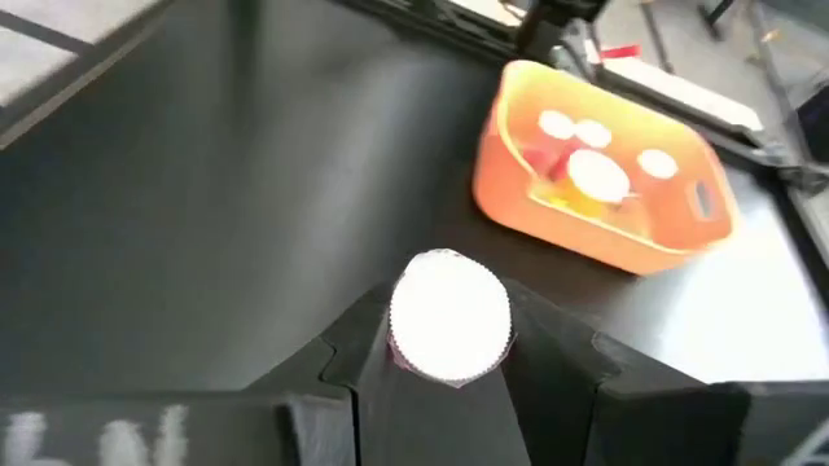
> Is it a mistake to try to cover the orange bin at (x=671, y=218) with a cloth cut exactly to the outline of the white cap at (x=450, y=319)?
yes
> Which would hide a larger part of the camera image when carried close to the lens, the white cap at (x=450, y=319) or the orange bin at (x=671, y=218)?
the orange bin
